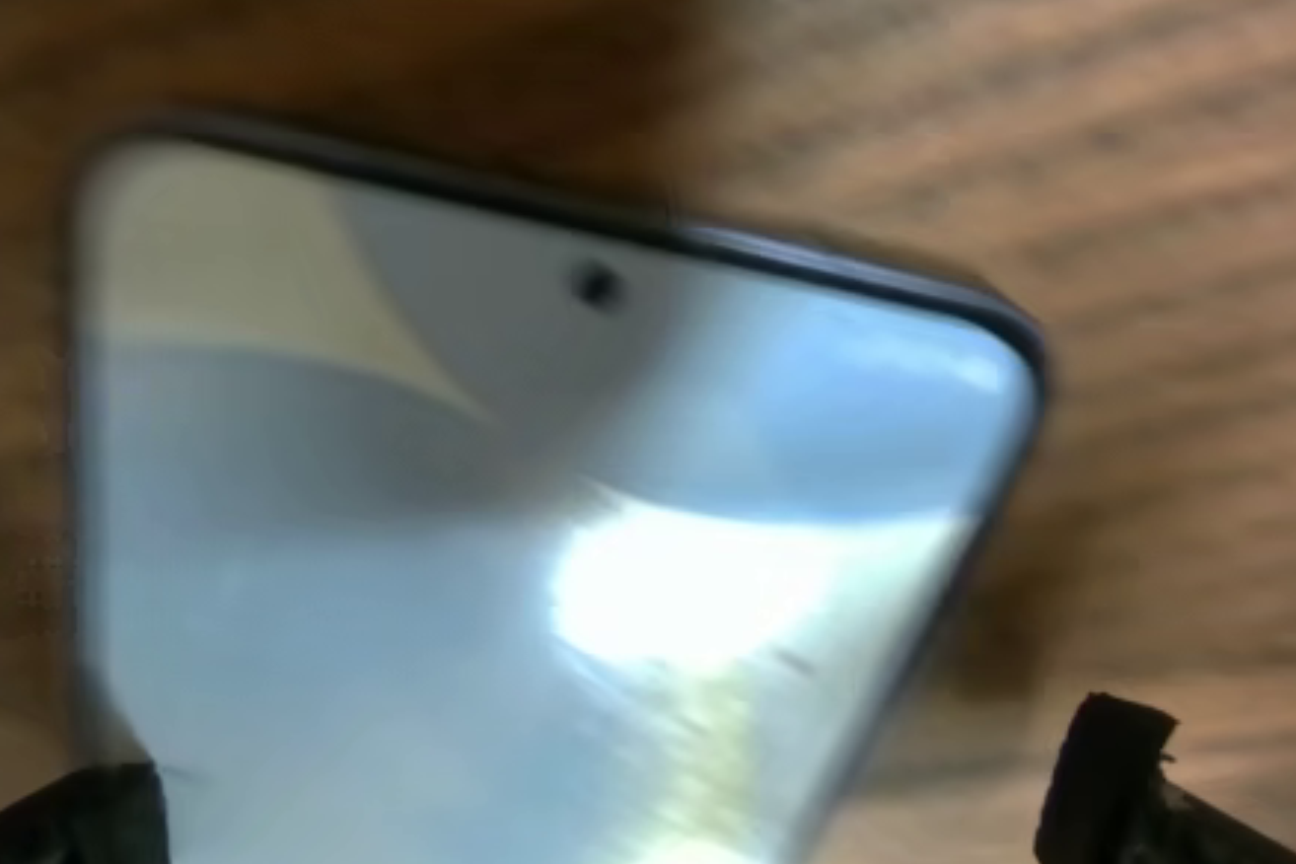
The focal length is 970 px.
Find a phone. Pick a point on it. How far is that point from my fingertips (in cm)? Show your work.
Where the fingertips would meet: pixel (563, 819), depth ≈ 9.5 cm
Phone: pixel (548, 460), depth ≈ 8.6 cm
Ahead = object depth - fingertip depth = 8.6 - 9.5 = -0.9 cm
Right of the fingertips ≈ -0.1 cm
Down from the fingertips ≈ -3.5 cm
Straight-line distance = √(ahead² + right² + down²) = √((-0.9)² + (-0.1)² + (-3.5)²) = 3.6 cm
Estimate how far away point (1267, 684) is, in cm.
10.6
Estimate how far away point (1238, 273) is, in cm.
8.0
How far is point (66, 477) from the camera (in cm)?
8.4
